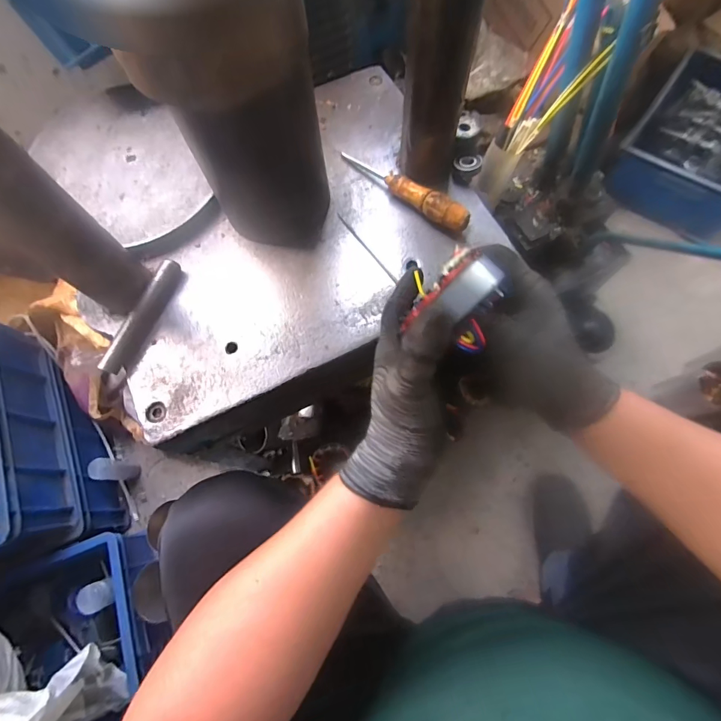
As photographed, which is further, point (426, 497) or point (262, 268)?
point (426, 497)

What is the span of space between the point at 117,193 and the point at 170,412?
11.16 inches

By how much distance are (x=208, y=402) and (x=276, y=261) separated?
0.181 m

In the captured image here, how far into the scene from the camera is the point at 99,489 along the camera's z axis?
736 mm

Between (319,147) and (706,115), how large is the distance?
100.9cm

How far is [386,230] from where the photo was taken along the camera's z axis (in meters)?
0.468

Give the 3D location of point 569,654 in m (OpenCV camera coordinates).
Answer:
(0.172, 0.241, 0.319)

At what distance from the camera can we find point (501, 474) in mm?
790

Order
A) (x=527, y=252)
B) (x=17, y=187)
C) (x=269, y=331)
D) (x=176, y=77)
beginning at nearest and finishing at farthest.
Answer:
(x=176, y=77)
(x=17, y=187)
(x=269, y=331)
(x=527, y=252)

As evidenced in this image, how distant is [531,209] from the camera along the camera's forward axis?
0.565 meters

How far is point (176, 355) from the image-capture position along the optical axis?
427 mm

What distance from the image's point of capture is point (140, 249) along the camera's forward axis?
46.3 cm

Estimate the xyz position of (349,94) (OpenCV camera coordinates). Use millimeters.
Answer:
(-15, -367, 538)

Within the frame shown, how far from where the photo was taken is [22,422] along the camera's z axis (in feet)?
2.071

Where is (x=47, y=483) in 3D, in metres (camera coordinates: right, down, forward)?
(-0.509, 0.200, 0.632)

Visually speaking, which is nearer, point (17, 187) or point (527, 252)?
point (17, 187)

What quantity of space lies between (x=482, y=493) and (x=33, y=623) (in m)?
0.887

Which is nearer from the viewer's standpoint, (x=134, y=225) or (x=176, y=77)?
(x=176, y=77)

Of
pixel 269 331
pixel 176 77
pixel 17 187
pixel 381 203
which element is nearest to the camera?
pixel 176 77

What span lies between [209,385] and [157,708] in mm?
260

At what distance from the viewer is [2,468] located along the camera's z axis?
55.8 cm

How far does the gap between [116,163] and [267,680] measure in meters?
0.573

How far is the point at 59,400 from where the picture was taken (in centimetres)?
73.7
